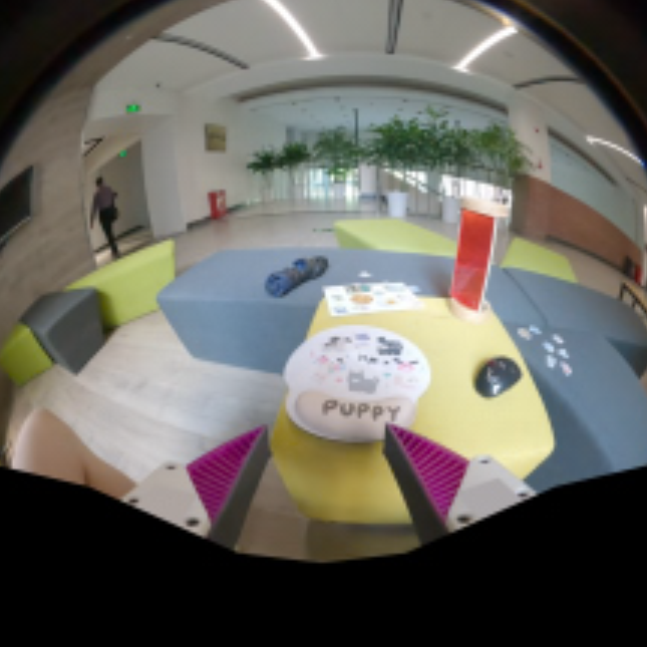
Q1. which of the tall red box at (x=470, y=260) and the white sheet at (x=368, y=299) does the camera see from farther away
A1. The white sheet is the farther one.

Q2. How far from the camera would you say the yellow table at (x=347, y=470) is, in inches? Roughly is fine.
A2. Approximately 12 in.

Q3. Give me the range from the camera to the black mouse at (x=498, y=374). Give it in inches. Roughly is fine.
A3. Maybe 13 in.

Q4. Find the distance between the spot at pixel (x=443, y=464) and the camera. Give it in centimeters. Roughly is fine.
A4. Its depth is about 10 cm.

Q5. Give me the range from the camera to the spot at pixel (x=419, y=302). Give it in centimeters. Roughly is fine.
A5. Close to 57 cm.

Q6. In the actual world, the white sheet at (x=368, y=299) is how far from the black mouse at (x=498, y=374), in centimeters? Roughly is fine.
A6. The distance is about 34 cm.

